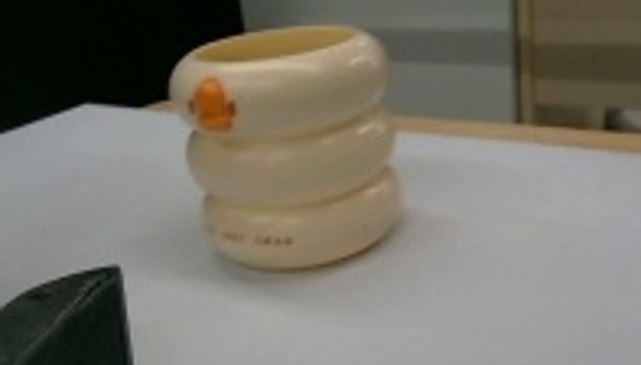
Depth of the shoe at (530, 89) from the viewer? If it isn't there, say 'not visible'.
not visible

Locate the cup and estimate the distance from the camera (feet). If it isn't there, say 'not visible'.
(287, 148), 1.0 ft

